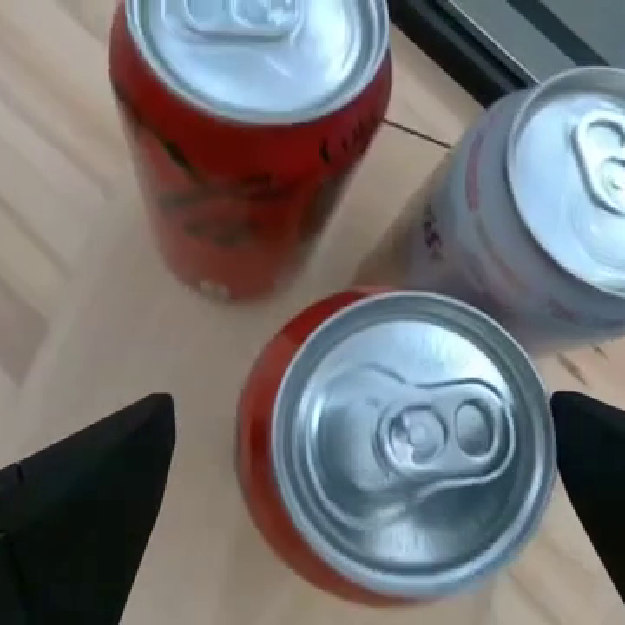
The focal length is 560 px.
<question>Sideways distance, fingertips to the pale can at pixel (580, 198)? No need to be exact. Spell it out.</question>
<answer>Five centimetres to the right</answer>
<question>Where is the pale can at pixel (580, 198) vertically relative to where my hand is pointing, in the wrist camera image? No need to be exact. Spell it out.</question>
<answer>Four centimetres up</answer>
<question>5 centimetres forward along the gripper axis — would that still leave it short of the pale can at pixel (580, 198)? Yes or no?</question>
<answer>No</answer>
